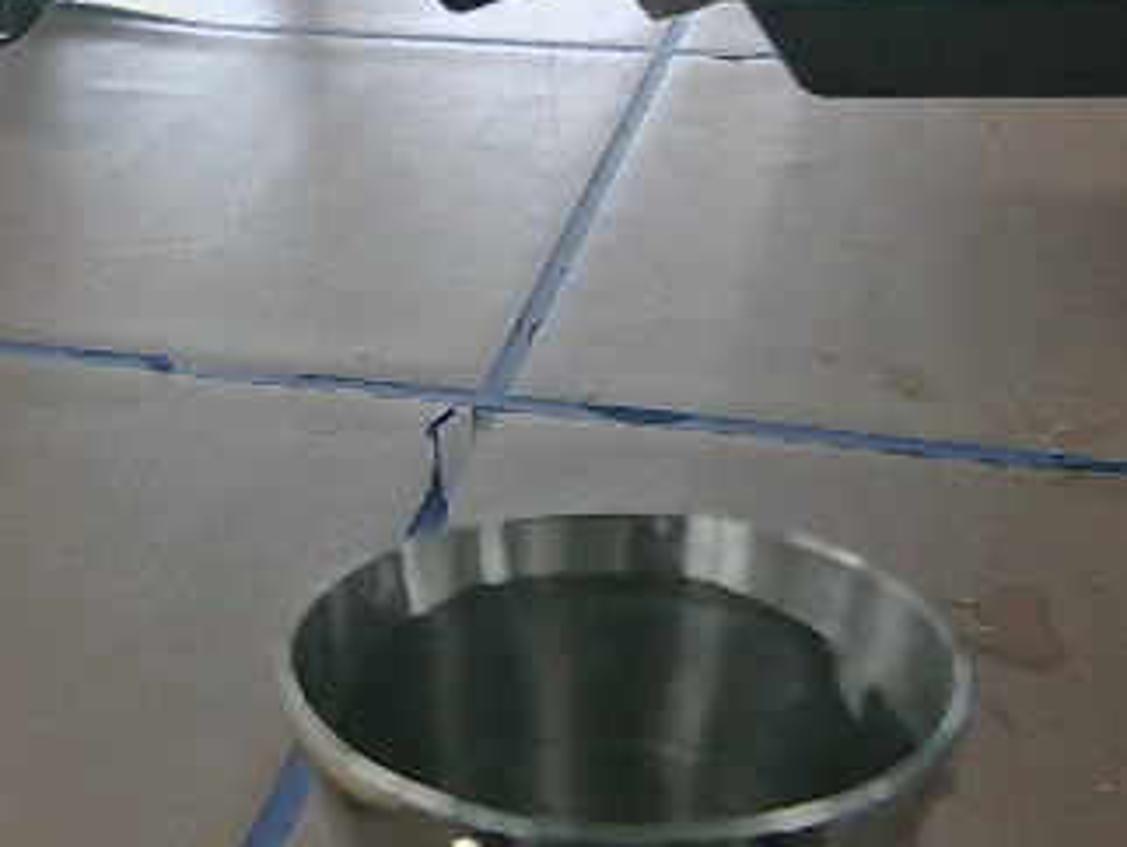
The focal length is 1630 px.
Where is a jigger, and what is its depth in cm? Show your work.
Pixel: (603, 834)
Edge pixels: (341, 836), (911, 836)
Size in pixels = 911 - 341 = 570 px
Physical size ~ 5.3 cm
Distance = focal length * physical size / size in pixels = 1630 * 5.3 / 570 = 15.2 cm
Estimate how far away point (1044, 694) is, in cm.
45.7
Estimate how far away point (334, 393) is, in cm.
61.8
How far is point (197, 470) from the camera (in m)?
0.575
